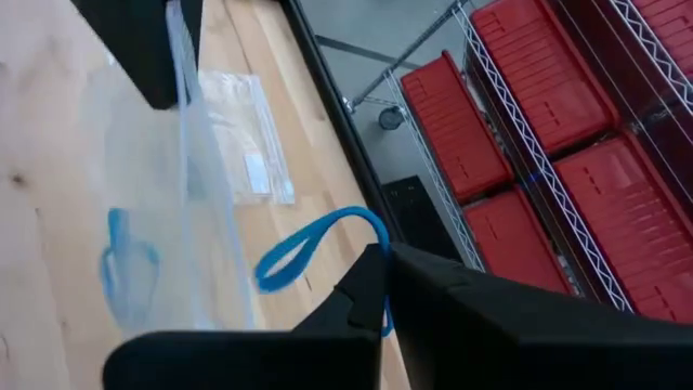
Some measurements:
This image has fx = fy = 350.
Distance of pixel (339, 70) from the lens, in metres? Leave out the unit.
1.903
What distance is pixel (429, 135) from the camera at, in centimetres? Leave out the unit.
131.7
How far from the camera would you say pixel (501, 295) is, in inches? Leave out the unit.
2.4
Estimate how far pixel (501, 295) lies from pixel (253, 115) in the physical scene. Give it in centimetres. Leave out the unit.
37.3
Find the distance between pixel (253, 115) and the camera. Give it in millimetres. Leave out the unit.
392
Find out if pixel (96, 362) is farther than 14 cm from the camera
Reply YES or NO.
YES
